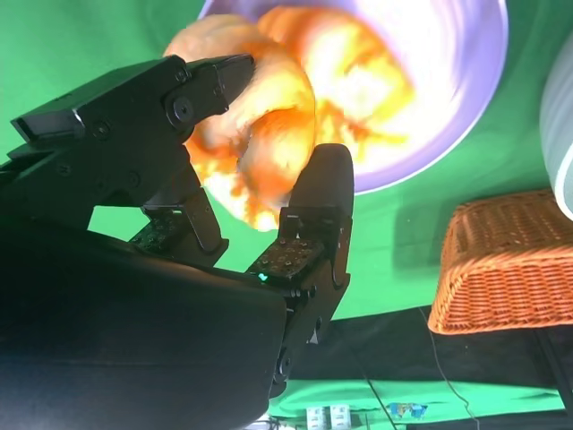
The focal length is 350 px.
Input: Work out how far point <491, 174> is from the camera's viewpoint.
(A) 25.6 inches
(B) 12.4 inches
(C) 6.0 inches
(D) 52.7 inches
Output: (B)
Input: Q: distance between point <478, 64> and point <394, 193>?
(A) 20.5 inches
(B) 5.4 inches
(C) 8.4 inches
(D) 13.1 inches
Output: (B)
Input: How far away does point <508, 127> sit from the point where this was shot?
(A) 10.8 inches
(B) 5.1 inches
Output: (A)
